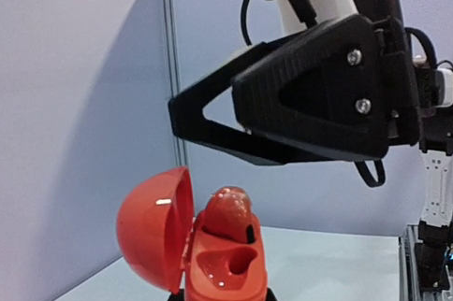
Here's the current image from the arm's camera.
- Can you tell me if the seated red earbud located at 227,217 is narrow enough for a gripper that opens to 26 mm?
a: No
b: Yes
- b: Yes
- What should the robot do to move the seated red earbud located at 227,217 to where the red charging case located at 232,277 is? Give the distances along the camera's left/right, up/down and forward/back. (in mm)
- right by 1 mm; down by 12 mm; back by 13 mm
